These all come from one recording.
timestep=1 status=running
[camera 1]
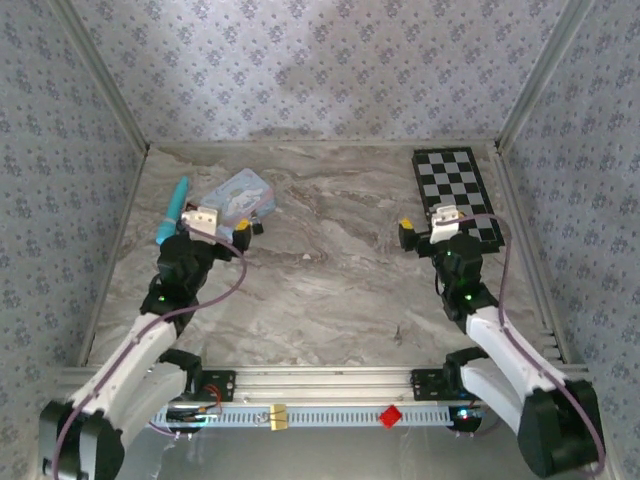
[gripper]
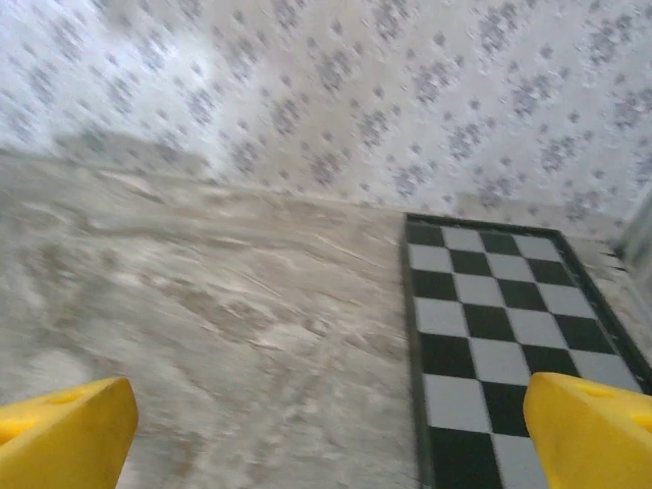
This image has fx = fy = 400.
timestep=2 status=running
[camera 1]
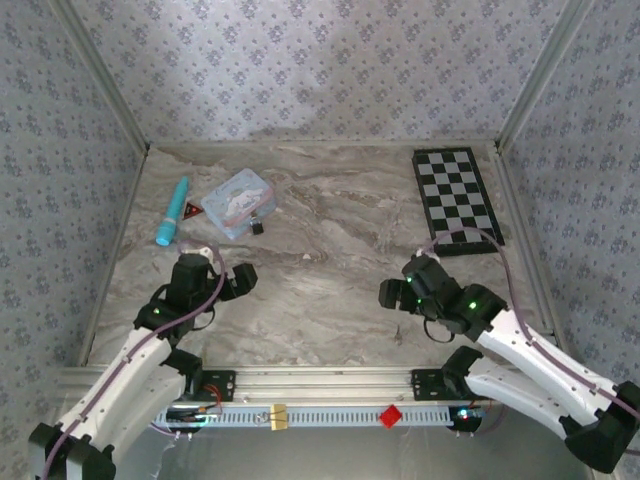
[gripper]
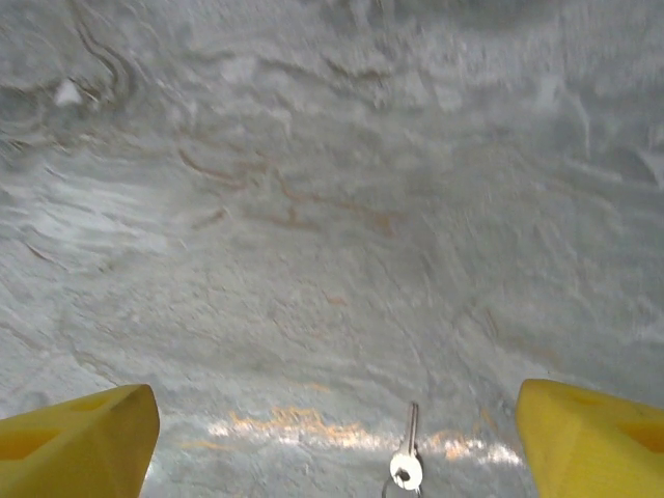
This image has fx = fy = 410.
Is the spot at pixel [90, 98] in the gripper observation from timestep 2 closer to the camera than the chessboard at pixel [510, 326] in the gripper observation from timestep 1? yes
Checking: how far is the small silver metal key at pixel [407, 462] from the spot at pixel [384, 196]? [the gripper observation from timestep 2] approximately 13.4 cm
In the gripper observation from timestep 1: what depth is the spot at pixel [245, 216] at approximately 50.6 cm
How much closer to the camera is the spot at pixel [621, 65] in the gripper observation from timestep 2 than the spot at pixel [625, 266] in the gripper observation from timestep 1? 30.3 cm
